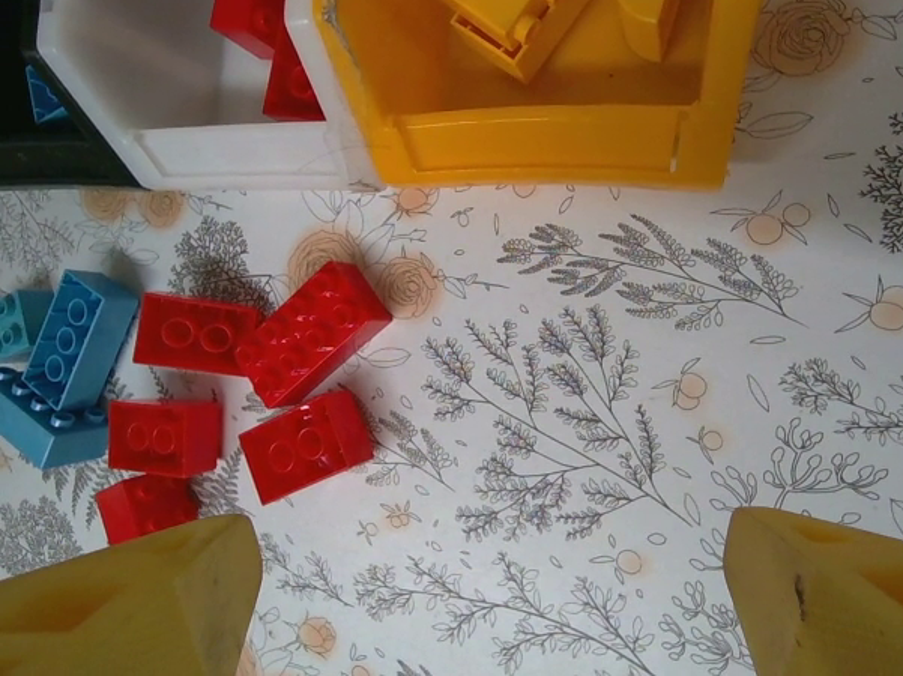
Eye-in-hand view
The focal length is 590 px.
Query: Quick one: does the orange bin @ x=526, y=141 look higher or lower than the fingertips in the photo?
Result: higher
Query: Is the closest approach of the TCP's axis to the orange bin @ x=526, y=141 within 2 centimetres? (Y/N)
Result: N
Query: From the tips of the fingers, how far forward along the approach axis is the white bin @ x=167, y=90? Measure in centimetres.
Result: 20.5
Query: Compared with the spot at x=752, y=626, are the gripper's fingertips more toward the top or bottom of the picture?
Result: top
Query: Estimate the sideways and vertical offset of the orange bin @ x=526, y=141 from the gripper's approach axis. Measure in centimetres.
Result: right 1.3 and up 4.2
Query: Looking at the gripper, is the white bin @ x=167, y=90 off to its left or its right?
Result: left
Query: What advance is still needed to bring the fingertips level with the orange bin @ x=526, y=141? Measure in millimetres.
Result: 128
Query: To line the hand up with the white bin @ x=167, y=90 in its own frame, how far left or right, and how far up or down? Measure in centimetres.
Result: left 14.0 and up 5.3
